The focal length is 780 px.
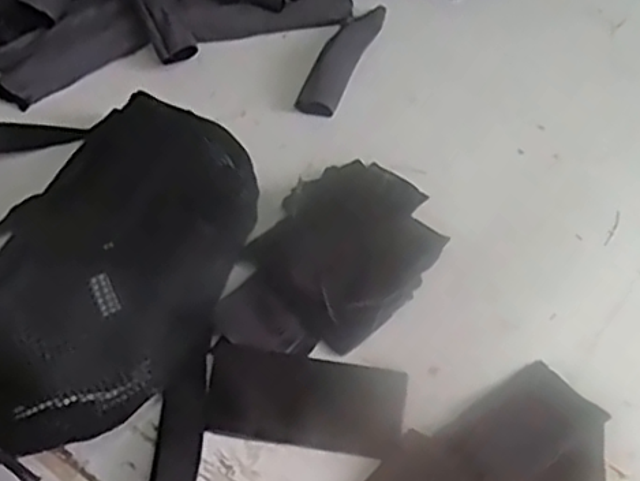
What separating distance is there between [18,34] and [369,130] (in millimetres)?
330

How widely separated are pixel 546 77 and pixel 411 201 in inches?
7.05

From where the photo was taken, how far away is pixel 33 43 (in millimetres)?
689

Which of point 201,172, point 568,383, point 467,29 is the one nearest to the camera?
point 568,383

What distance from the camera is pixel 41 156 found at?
0.608m

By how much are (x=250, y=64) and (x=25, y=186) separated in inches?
8.21

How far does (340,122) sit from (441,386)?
244mm

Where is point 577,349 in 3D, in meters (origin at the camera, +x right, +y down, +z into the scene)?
(0.159, 0.067, 0.474)

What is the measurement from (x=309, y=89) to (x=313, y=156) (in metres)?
0.062

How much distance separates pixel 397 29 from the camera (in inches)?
26.97

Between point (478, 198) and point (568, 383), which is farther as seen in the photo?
point (478, 198)

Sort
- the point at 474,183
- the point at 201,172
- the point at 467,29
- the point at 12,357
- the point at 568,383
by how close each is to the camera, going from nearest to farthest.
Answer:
1. the point at 12,357
2. the point at 568,383
3. the point at 201,172
4. the point at 474,183
5. the point at 467,29

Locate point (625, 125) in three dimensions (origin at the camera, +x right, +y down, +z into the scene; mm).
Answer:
(236, -89, 593)

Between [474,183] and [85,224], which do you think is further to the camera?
[474,183]

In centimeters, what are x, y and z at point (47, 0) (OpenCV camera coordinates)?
(-23.5, -20.6, 68.6)

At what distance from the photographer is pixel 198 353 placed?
47.5 centimetres

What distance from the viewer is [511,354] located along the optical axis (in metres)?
0.472

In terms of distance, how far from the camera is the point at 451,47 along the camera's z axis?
668mm

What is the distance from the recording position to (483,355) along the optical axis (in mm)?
474

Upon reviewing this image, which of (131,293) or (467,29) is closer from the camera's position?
(131,293)

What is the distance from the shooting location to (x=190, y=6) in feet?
2.266

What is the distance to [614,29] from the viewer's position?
0.672 meters
